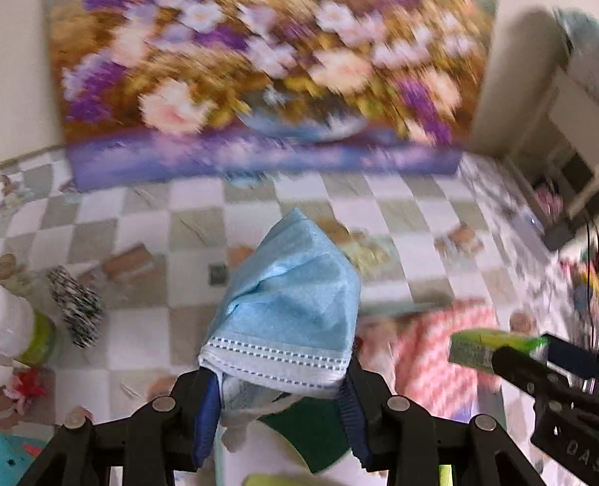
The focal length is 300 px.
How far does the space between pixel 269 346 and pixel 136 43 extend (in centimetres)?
34.2

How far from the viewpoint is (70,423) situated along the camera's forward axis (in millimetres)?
52

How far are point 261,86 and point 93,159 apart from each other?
23.1cm

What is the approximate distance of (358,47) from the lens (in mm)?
309

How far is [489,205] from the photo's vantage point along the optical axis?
457 millimetres

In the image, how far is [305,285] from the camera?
10.7cm

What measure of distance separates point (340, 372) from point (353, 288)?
31 millimetres

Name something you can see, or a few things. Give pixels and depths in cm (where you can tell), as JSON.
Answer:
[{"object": "white-capped bottle", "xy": [7, 320]}, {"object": "checkered tablecloth", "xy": [160, 325], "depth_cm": 26.3}, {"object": "teal plush", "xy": [0, 468]}, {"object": "small red flower", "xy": [27, 384]}, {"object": "flower painting", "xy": [268, 45], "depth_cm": 28.9}, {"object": "folded light-blue face mask", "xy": [293, 306], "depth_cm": 10.5}]

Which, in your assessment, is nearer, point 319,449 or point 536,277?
point 319,449

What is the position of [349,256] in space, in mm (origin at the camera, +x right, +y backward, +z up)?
(57, -343, -15)

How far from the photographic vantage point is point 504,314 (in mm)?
339

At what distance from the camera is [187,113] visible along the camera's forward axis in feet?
1.04

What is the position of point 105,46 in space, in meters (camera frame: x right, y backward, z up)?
(-0.208, -0.232, 0.229)

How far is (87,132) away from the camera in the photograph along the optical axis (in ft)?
0.94

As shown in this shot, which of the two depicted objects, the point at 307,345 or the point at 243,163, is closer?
the point at 307,345

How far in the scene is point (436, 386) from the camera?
0.24 meters

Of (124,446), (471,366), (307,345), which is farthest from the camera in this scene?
(471,366)

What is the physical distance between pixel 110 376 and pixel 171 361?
0.07m
